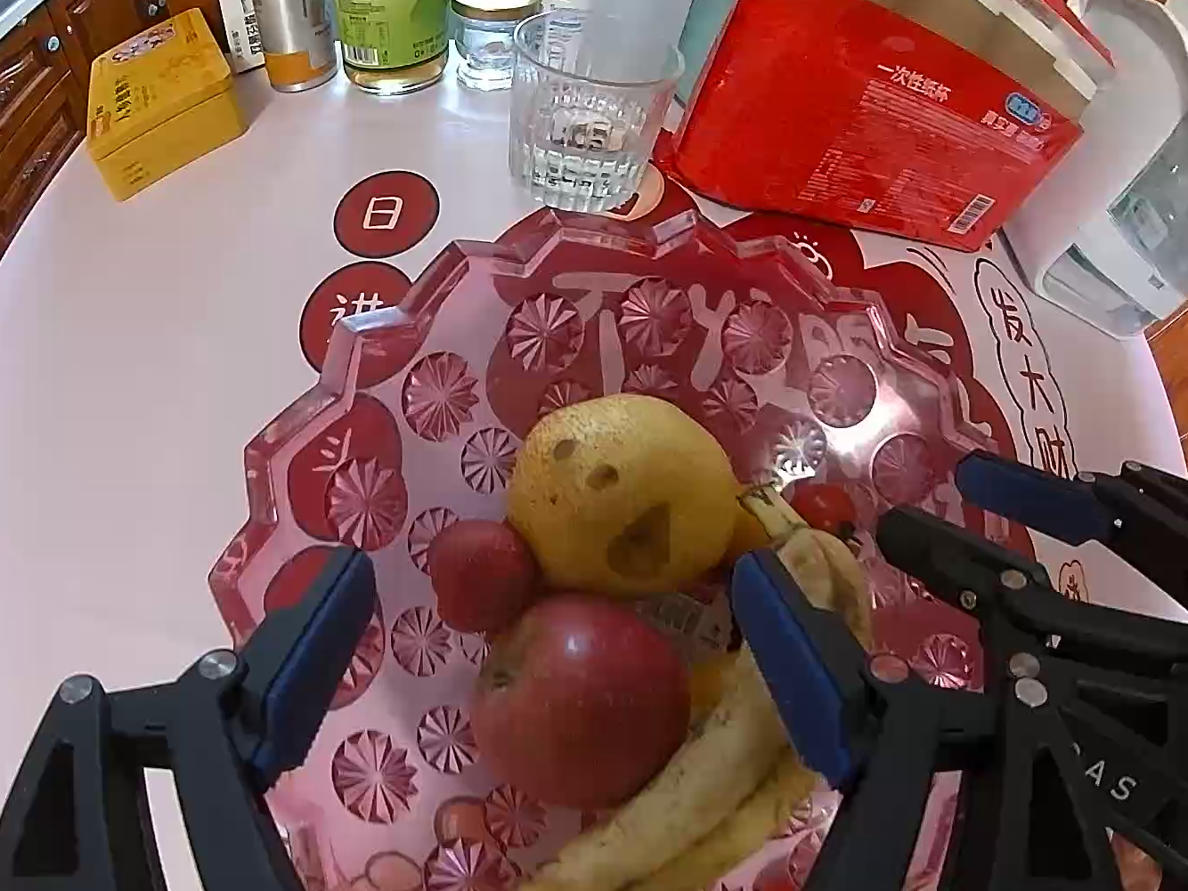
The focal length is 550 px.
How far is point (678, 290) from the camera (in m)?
0.199
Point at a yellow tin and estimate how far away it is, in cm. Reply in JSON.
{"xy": [159, 101], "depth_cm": 23.2}
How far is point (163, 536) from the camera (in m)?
0.185
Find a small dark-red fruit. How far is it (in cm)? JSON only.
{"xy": [480, 573], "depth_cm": 15.1}
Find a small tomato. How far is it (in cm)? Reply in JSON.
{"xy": [822, 503], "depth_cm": 18.5}
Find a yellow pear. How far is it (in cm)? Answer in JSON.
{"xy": [620, 496], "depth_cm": 14.8}
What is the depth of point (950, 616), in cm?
16.2
